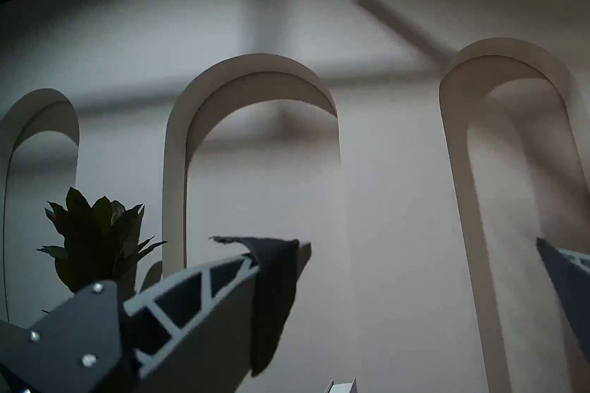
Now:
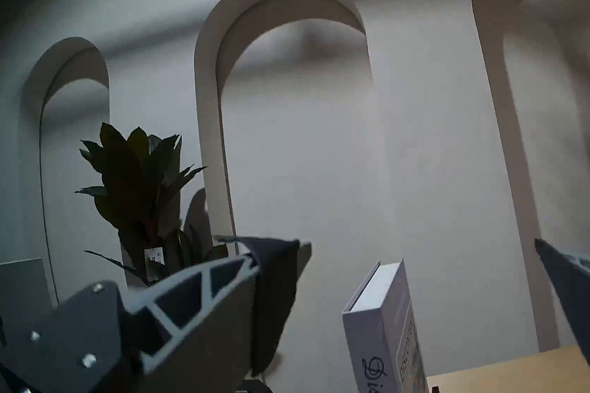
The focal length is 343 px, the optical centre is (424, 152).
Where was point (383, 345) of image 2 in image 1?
out of view
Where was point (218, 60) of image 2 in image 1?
[190, 132]
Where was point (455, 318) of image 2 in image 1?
out of view
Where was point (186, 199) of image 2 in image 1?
[142, 271]
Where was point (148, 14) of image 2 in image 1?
[126, 78]
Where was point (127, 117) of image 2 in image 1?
[93, 182]
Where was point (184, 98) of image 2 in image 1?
[151, 168]
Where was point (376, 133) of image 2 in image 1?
[340, 215]
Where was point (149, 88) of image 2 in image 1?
[118, 153]
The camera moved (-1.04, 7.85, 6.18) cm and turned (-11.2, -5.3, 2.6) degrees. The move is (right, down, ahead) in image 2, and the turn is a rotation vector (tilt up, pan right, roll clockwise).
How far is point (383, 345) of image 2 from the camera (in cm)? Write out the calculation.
In image 1: out of view, so can't triangulate
Estimated depth ≈ 23.7 cm
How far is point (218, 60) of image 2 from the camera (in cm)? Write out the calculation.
In image 1: (190, 132)
Lens distortion: too large to triangulate
Estimated depth ≈ 165.0 cm
